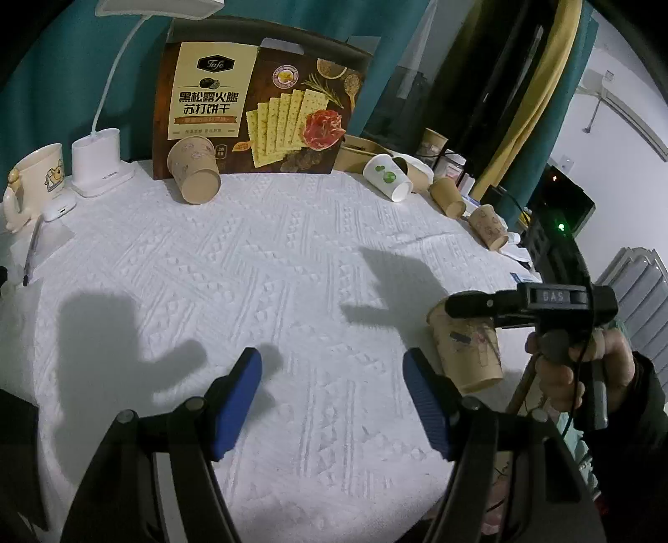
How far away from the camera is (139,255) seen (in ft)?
0.687

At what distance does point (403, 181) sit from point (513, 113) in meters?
0.904

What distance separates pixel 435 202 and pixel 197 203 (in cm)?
51.2

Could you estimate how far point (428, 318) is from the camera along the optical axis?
0.249 m

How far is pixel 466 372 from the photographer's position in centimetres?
19.4

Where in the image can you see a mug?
[33, 179]

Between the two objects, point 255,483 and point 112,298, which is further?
point 112,298

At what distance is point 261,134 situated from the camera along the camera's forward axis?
0.345 m

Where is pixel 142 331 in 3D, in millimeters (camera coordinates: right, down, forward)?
(-151, 37, 164)

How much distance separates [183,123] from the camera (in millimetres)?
265

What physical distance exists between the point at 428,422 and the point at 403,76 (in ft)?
5.043

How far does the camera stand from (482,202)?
62.0cm

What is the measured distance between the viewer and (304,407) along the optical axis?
0.174 metres

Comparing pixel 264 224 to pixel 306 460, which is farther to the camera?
pixel 264 224

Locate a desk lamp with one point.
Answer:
[97, 166]

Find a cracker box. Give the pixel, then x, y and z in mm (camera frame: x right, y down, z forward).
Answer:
(259,104), at (-106, -270, 304)

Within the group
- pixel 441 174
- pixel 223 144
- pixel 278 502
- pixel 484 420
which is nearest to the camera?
pixel 484 420

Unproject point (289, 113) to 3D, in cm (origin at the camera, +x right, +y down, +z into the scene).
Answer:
(-6.6, -27.2, 33.9)

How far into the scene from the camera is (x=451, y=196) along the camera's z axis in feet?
1.636

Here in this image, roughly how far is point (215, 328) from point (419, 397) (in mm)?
164
